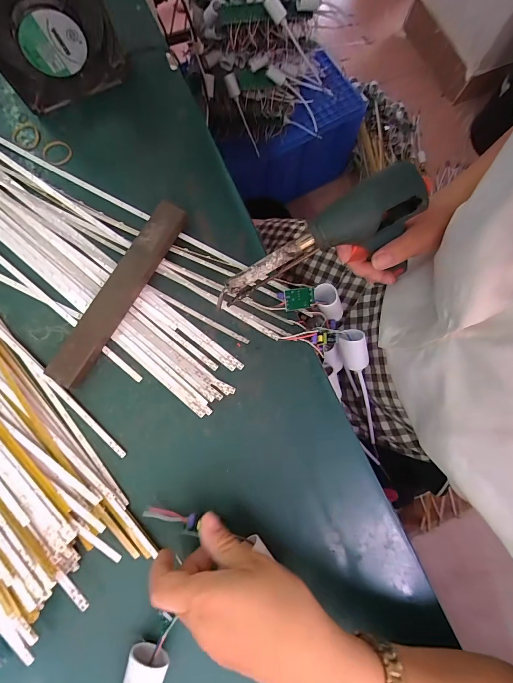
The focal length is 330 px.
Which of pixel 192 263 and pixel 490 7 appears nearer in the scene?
pixel 192 263

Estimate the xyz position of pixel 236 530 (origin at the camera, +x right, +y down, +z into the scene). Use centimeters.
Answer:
(-1.9, 17.3, 30.7)

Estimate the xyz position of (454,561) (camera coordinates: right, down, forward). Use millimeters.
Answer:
(444, 493, 750)

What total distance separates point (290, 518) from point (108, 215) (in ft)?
1.18

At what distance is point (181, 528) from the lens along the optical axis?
0.30 metres

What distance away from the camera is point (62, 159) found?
37.7cm

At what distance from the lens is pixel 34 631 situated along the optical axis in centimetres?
27.7

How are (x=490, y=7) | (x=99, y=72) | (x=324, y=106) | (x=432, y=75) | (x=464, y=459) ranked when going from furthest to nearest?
(x=432, y=75) → (x=490, y=7) → (x=324, y=106) → (x=99, y=72) → (x=464, y=459)

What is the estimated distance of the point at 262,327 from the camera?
0.34m

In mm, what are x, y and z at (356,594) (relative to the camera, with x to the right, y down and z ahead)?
(89, 226, 298)

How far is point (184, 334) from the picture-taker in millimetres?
342

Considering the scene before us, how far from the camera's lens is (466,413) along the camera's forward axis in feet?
0.85

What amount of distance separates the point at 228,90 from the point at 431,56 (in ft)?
3.29

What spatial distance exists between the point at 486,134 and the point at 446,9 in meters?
0.46

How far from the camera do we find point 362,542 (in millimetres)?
311

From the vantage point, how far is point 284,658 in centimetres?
20.8

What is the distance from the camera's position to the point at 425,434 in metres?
0.32

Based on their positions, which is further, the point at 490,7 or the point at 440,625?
the point at 490,7

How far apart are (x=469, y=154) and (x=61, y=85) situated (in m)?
1.37

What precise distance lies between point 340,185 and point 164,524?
1158 millimetres

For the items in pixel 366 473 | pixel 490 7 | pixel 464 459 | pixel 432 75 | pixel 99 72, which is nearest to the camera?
pixel 464 459

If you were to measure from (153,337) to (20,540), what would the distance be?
0.20 m

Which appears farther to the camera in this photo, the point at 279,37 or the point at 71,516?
the point at 279,37
